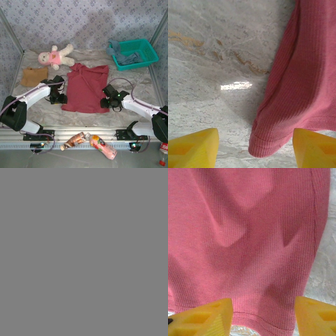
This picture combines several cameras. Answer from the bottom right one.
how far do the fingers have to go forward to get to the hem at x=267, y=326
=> I'd say 13 millimetres.
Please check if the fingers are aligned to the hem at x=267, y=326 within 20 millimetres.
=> nope
